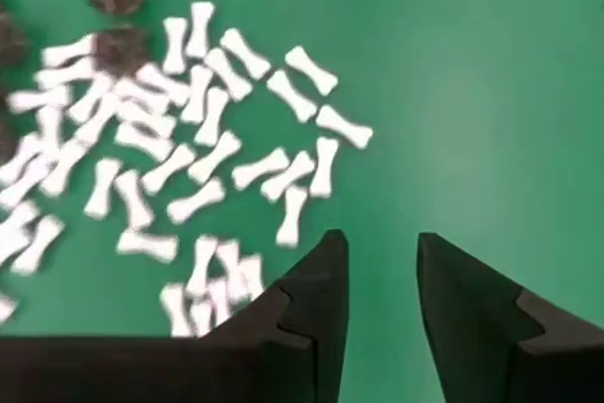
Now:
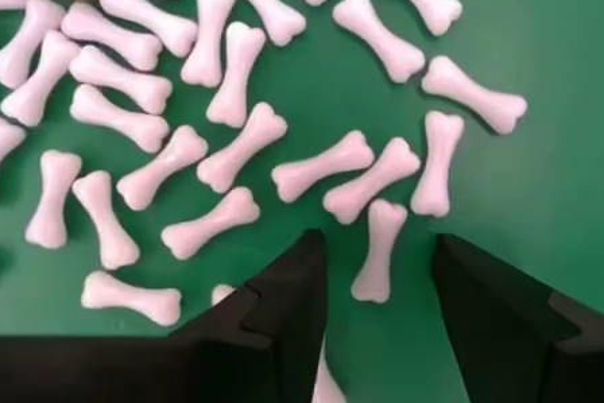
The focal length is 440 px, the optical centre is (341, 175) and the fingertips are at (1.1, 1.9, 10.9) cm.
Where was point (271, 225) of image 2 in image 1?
[231, 202]
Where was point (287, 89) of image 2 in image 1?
[241, 125]
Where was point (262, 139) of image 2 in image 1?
[226, 153]
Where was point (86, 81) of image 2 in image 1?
[126, 120]
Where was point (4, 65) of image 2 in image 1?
[79, 111]
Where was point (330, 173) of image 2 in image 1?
[264, 172]
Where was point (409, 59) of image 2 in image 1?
[309, 108]
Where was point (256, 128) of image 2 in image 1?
[223, 147]
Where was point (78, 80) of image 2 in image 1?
[120, 119]
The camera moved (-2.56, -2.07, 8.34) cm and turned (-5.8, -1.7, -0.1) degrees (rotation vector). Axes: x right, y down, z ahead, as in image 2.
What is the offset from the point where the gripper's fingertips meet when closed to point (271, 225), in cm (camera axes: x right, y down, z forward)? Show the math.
Match in image 1: (231, 202)
Lens distortion: small
Corrected for the turn = (231, 202) rotated by (5.8, 1.7, 0.1) degrees = (245, 157)
Parallax in y = 157 − 225 = -68 px
Pixels from centre = 157 − 175 = -18 px
Depth = (focal length × move down − pixels from centre × move ahead) / parallax = (440 × (-2.07) − (-18) × 8.34) / (-68) = (-910.8 − (-150.12)) / (-68) = -760.68 / (-68) = 11.2 cm
Right of the camera = (x − centre x) × depth / focal length = (271 − 341) × 11.2 / 440 = -1.8 cm
Down from the camera = (y − centre y) × depth / focal length = (225 − 175) × 11.2 / 440 = 1.3 cm
From the fingertips = (right, down, depth) − fingertips = (-1.8, 1.3, 11.2) − (1.1, 1.9, 10.9) = (-2.9, -0.6, 0.3) cm
Between the fingers? maybe
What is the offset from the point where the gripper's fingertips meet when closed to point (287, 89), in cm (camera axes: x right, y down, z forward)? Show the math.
Match in image 1: (241, 125)
Lens distortion: small
Corrected for the turn = (241, 125) rotated by (5.8, 1.7, 0.1) degrees = (253, 79)
Parallax in x = 253 − 287 = -34 px
Pixels from centre = 253 − 341 = -88 px
Depth = (focal length × move right − pixels from centre × move ahead) / parallax = (440 × (-2.56) − (-88) × 8.34) / (-34) = (-1126.4 − (-733.92)) / (-34) = -392.48 / (-34) = 11.5 cm
Right of the camera = (x − centre x) × depth / focal length = (287 − 341) × 11.5 / 440 = -1.4 cm
Down from the camera = (y − centre y) × depth / focal length = (89 − 175) × 11.5 / 440 = -2.2 cm
From the fingertips = (right, down, depth) − fingertips = (-1.4, -2.2, 11.5) − (1.1, 1.9, 10.9) = (-2.5, -4.1, 0.6) cm
Between the fingers? no
